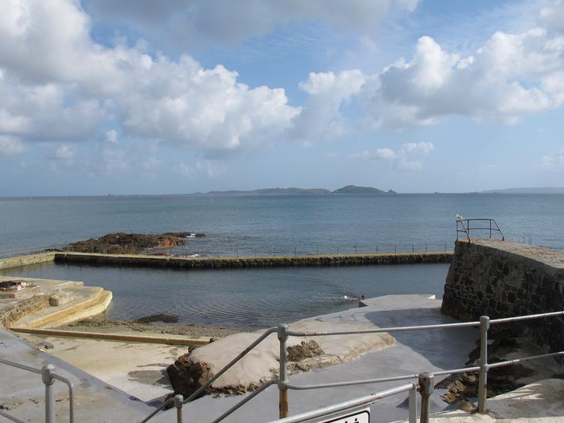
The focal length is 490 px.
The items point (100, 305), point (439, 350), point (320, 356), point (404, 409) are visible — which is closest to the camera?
point (404, 409)

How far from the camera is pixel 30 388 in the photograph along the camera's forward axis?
24.8 ft

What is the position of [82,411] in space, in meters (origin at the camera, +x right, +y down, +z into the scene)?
(-2.82, 2.82, 6.90)

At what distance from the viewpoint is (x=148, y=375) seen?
11.1 metres

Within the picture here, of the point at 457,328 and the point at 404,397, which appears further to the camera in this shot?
the point at 457,328

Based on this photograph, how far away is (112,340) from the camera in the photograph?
14.7 m

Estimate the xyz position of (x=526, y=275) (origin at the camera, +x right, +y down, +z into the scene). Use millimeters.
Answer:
(5917, 1558, 11999)

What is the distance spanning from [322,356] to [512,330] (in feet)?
17.8

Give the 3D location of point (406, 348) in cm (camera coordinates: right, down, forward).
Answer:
(268, 296, 1065)

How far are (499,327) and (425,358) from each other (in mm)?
3262

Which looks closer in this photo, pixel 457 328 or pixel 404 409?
pixel 404 409

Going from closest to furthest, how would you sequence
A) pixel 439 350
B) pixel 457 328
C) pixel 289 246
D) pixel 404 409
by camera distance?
pixel 404 409 → pixel 439 350 → pixel 457 328 → pixel 289 246

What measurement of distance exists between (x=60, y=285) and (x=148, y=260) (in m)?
18.9

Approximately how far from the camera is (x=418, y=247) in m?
57.9

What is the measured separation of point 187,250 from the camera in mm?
57929

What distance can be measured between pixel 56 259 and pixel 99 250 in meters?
8.43

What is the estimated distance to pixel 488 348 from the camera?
1099 cm

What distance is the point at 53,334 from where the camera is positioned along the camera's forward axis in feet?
51.7

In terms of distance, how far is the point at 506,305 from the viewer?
12.9m

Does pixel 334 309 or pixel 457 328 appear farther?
pixel 334 309

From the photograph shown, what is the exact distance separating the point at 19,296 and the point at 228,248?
1560 inches

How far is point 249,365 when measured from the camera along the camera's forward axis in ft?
26.3

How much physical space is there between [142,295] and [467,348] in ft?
79.1
